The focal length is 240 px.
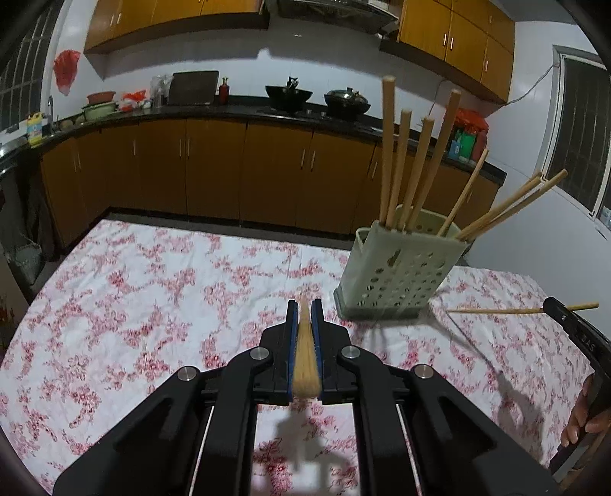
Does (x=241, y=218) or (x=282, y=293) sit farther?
(x=241, y=218)

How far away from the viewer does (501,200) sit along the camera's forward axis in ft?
4.514

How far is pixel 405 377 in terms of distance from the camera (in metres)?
0.066

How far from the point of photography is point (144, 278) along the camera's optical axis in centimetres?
27.7

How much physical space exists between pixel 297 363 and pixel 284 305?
21.9cm

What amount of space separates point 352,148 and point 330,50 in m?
0.937

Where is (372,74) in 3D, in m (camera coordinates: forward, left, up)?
(1.441, -0.535, 1.368)

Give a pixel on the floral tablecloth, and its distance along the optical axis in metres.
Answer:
(152, 305), 0.248 metres

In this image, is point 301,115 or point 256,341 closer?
point 256,341

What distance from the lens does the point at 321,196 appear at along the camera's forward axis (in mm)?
1455

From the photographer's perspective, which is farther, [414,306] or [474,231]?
[414,306]

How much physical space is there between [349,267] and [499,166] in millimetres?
2042

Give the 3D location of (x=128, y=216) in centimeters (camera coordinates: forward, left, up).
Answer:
(142.9, 134.8, 23.7)

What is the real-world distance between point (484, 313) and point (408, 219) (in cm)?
31.8

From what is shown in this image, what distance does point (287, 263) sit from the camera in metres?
0.367

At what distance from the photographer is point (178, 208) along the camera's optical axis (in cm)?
145.2

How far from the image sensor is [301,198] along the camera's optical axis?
1.462 metres

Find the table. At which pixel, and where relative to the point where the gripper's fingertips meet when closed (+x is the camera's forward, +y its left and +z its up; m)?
(115, 305), offset (0.096, 0.247, -0.040)

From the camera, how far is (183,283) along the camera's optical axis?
28.9cm
